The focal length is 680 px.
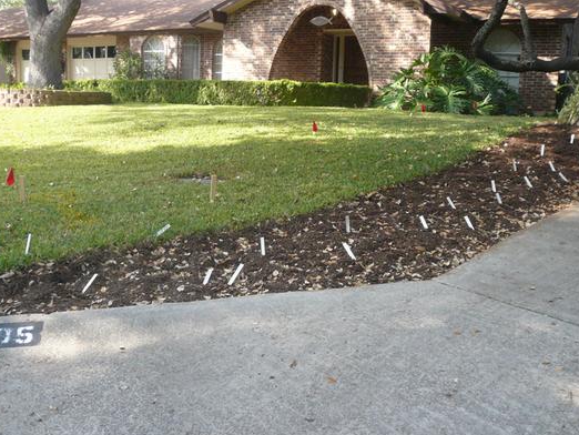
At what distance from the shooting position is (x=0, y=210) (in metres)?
6.58

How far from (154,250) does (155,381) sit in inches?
85.8

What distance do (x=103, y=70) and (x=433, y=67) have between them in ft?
52.7

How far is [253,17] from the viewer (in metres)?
21.0

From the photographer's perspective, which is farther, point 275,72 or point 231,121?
point 275,72

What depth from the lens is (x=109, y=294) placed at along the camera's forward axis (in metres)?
4.89

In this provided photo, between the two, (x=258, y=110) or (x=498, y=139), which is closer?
(x=498, y=139)

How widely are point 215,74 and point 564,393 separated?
865 inches

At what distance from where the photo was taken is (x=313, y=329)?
429 cm

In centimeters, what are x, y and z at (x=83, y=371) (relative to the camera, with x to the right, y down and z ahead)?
(-114, 85, 373)

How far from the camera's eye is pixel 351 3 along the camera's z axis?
19.3 m

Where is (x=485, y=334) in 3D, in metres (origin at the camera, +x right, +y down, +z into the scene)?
(1.21, 0.72, 4.22)

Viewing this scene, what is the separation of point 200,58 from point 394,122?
547 inches

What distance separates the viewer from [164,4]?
1073 inches

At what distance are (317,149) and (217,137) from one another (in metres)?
2.08

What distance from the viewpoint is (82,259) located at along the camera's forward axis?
17.7 feet

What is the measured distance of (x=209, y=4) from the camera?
85.1 ft

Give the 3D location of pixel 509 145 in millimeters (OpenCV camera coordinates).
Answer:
(3140, -1021, 9785)

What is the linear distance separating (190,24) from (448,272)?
19093mm

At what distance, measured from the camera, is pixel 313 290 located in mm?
5018

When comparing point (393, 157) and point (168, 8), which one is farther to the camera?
point (168, 8)

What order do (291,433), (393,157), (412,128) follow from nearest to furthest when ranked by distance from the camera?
(291,433)
(393,157)
(412,128)

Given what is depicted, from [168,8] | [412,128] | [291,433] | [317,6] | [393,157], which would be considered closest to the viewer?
[291,433]
